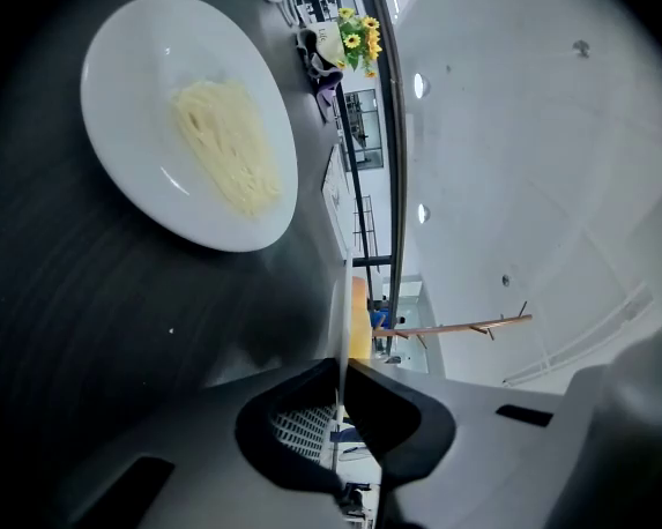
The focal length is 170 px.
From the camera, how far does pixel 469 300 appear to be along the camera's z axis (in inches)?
134.48

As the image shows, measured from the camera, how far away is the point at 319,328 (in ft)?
0.744

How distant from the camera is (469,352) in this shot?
2.754 m

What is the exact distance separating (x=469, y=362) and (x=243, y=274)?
4308 millimetres

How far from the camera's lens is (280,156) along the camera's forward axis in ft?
0.407

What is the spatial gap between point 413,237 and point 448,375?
155.91 inches

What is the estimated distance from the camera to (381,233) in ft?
18.142

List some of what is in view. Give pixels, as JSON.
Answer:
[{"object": "white plate", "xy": [119, 62]}]

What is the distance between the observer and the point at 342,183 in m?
0.445

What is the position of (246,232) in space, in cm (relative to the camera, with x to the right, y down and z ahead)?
(-4.3, -1.7, 8.5)

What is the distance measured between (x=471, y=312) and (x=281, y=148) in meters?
4.635

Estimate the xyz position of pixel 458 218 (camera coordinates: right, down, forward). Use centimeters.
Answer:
(330.6, -123.9, 390.0)

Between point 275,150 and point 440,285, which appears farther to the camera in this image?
point 440,285

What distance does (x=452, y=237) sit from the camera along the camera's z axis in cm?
429.5

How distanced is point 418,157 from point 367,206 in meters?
2.538

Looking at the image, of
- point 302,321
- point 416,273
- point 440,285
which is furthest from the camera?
point 416,273

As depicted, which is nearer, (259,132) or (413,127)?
(259,132)

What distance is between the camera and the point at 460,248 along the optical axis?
4.044 meters
